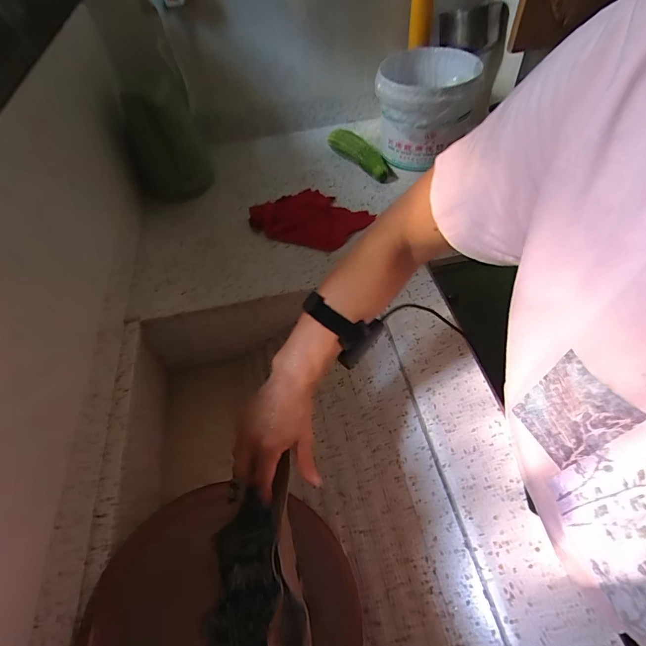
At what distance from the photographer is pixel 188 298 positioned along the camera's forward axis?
0.723m

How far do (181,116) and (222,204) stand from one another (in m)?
0.252

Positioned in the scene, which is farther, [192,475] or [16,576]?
[192,475]

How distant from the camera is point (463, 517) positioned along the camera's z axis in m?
0.475

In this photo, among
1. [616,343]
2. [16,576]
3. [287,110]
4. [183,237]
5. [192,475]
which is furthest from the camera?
[287,110]

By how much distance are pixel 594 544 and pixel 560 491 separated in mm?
42

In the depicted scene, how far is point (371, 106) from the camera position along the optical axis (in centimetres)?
106.3

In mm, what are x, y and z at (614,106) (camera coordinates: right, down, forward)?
(145, -108, 194)

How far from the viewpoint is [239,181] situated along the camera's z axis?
89.0cm

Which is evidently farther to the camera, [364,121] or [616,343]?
[364,121]

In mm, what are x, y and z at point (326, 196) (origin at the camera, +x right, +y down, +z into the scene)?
(7, -286, 885)

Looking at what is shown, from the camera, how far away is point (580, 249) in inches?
9.11

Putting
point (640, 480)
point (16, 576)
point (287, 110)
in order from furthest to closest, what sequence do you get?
1. point (287, 110)
2. point (16, 576)
3. point (640, 480)

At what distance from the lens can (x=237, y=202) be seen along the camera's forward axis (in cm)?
88.3

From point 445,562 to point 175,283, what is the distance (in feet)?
2.062

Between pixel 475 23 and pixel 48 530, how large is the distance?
117.1cm

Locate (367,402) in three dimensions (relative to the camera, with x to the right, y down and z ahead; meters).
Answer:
(0.072, 0.128, 0.632)

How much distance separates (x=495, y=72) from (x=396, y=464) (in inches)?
36.25

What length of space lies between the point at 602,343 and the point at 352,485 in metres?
0.441

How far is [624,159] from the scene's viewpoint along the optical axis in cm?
19.9

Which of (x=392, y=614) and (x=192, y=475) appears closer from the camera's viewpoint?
(x=392, y=614)

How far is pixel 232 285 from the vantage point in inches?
29.04

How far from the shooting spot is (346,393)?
2.162 ft
